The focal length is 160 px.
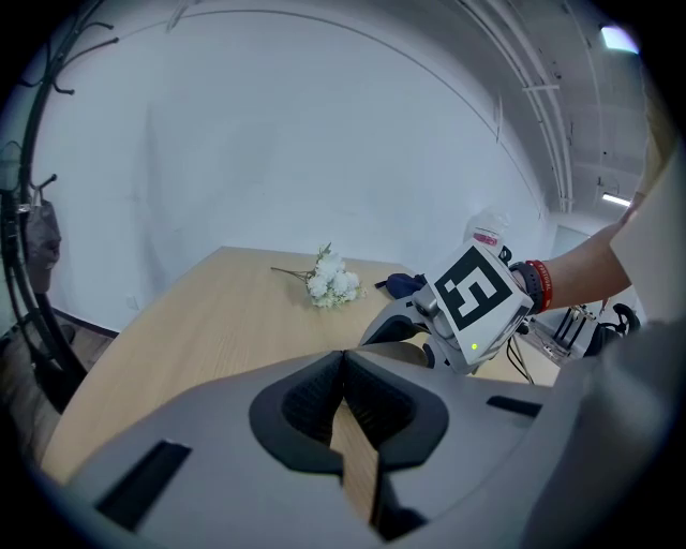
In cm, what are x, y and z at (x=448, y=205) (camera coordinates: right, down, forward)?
(78.5, -50.0, 104.6)

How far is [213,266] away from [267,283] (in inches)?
9.13

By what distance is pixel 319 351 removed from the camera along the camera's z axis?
0.826ft

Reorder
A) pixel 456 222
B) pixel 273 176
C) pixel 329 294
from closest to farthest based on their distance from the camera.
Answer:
pixel 329 294, pixel 273 176, pixel 456 222

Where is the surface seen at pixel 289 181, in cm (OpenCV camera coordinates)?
(-25.3, -42.6, 68.9)

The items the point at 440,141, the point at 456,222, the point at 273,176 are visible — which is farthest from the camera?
the point at 456,222

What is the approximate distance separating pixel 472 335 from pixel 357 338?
0.224 meters

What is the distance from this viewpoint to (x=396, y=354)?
0.186m

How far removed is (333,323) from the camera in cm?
33.1

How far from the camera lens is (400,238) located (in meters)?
1.000

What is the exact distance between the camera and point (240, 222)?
680 mm

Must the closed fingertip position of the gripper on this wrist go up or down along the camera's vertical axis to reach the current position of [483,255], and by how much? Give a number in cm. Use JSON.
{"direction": "up", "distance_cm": 6.7}

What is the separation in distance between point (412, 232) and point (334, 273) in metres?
0.846

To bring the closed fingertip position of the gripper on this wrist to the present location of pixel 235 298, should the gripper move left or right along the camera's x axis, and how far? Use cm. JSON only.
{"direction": "left", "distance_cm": 26.0}

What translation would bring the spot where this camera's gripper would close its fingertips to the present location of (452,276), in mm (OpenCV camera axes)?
(93, -50, 24)

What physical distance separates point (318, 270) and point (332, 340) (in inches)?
5.50

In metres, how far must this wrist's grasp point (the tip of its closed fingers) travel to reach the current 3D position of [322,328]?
0.212

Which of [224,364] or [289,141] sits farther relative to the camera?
[289,141]

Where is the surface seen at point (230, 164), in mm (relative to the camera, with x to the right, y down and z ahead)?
(-513, -490, 572)

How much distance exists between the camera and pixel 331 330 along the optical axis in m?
0.307

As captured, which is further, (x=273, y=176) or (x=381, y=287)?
(x=273, y=176)

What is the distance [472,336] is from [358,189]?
0.855 m

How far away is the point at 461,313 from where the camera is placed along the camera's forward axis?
0.385 ft

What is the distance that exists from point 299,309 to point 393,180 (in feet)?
2.890

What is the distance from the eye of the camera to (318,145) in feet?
2.180

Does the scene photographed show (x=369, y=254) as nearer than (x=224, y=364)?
No

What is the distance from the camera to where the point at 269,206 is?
2.295ft
